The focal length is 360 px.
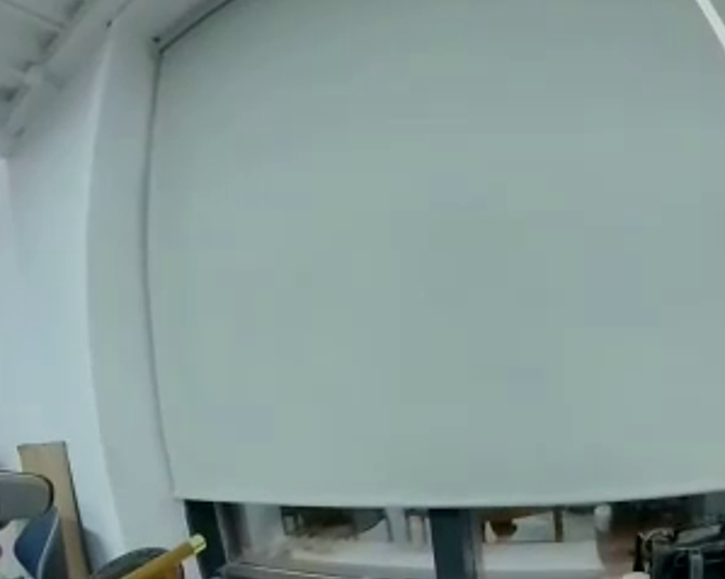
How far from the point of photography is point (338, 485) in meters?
0.791

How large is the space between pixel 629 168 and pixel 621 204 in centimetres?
8.5

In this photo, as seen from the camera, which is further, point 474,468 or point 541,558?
point 541,558

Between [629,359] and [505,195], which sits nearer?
[629,359]

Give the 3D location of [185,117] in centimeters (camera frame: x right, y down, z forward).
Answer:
(-63.0, -64.5, 129.8)

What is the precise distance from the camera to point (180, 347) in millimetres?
1104

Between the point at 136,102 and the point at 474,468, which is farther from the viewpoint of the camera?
the point at 136,102

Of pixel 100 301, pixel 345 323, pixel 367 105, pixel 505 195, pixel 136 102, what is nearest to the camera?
pixel 505 195

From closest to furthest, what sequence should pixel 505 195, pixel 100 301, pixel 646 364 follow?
pixel 646 364
pixel 505 195
pixel 100 301

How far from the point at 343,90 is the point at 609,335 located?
88.9 centimetres

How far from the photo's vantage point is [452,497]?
0.672m

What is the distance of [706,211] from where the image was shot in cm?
58.2

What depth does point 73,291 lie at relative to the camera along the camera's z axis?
1.095 metres

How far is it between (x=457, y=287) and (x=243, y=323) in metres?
0.579

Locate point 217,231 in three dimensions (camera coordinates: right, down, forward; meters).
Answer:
(-0.430, -0.185, 1.104)

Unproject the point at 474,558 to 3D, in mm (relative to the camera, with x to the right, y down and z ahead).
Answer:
(274, 649, 706)

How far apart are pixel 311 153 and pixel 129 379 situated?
882 mm

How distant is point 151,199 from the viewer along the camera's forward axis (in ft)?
4.260

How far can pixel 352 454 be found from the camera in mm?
790

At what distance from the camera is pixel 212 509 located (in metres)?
1.142

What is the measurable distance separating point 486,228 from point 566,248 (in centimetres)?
16.8

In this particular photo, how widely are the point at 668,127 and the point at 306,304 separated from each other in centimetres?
91.2

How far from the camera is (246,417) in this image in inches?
37.16
